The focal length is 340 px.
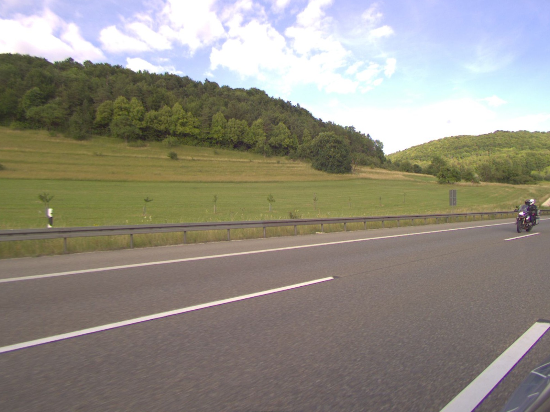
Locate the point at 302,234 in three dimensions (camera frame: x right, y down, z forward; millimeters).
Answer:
(1270, 1271, 15916)

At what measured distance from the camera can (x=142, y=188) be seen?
6861 cm

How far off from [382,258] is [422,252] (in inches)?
81.7

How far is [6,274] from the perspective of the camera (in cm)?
683

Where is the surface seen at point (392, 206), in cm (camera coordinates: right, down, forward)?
(2472, 3, 7217)

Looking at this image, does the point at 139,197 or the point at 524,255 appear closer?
the point at 524,255

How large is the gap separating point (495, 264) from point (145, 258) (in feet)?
29.2

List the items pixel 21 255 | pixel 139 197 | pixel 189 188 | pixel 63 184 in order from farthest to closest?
pixel 189 188
pixel 63 184
pixel 139 197
pixel 21 255

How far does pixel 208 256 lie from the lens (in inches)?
365

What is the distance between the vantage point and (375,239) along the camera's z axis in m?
13.8

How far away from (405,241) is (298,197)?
62.1 m

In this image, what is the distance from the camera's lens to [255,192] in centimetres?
7729

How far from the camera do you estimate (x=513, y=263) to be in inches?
338

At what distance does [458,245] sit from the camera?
11940mm

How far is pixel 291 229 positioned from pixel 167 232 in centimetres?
662

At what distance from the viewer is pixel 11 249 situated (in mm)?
10365

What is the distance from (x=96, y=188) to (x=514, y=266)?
221ft

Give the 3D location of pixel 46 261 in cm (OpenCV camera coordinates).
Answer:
(-571, 133, 844)

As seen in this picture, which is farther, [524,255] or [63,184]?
[63,184]

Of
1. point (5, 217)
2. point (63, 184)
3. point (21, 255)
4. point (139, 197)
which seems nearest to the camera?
point (21, 255)

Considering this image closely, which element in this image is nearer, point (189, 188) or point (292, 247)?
point (292, 247)

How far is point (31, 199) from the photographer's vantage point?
45192 mm

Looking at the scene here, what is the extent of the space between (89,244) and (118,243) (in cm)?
100
